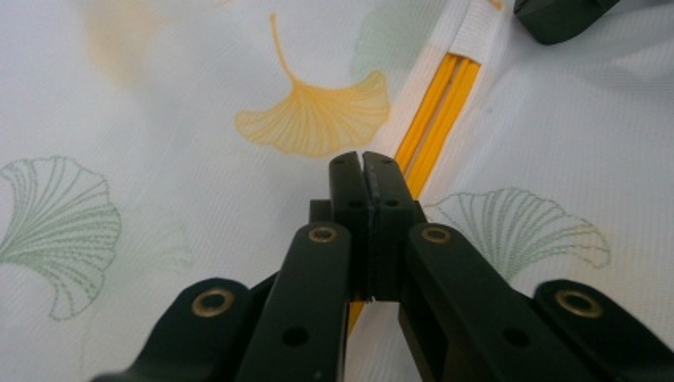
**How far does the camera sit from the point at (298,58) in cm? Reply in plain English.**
Looks like 12.7 cm.

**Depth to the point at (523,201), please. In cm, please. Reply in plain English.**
It's about 11.0 cm away.

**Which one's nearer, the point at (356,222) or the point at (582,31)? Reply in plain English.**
Closer: the point at (356,222)

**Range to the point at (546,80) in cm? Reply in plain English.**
About 12.6 cm.

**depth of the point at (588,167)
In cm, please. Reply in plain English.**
Roughly 11.4 cm from the viewpoint.

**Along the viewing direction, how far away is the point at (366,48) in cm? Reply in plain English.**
Depth: 12.9 cm.

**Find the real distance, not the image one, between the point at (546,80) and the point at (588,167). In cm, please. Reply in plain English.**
I'd say 3.6 cm.

